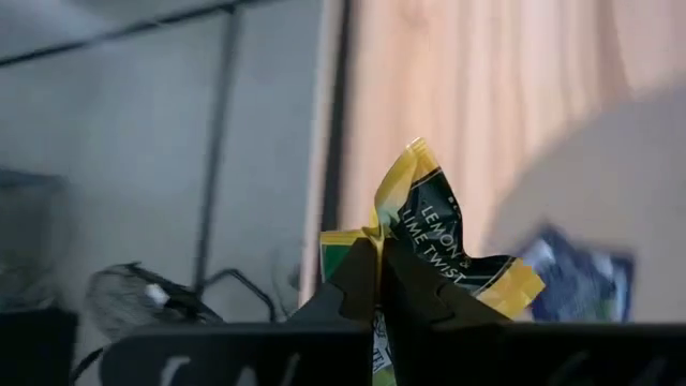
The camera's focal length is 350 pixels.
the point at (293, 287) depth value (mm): 1326
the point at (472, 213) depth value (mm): 338
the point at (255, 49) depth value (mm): 1625
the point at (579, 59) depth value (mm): 322
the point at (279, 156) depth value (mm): 1466
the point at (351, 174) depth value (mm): 397
